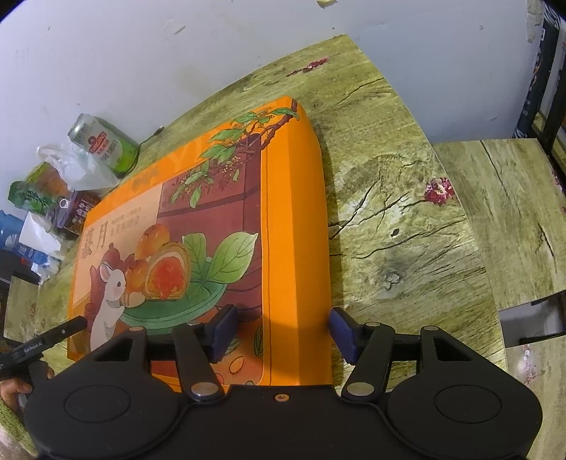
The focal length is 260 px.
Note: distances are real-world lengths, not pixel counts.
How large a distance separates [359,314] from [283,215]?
0.298ft

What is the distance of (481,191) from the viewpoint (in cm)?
43.2

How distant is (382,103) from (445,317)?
0.219 metres

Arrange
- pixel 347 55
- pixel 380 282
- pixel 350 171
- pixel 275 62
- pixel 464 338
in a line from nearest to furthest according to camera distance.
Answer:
pixel 464 338
pixel 380 282
pixel 350 171
pixel 347 55
pixel 275 62

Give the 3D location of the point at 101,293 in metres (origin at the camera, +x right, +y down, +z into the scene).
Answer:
(-0.219, 0.054, 0.261)

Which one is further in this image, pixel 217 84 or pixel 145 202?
pixel 217 84

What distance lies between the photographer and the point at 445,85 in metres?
0.397

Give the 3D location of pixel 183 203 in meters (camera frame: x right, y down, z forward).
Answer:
(-0.092, -0.041, 0.230)

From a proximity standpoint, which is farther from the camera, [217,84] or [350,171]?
[217,84]

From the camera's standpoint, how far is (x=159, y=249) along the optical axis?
8.95 inches

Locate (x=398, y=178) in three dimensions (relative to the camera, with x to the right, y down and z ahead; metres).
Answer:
(0.097, -0.060, 0.204)

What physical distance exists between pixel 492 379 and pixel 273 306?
10.9 centimetres

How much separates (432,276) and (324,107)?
8.62 inches

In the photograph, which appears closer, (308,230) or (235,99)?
(308,230)

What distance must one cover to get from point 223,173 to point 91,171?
1.317 feet

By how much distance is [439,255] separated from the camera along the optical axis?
17.0 centimetres

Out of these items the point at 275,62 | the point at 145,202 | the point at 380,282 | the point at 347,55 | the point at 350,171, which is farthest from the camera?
the point at 275,62

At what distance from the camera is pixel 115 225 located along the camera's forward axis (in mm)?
287

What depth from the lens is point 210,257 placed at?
6.96 inches

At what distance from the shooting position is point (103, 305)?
25.2cm

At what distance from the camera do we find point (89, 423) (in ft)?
0.115

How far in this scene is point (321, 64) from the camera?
309 mm

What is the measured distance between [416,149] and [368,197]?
68mm
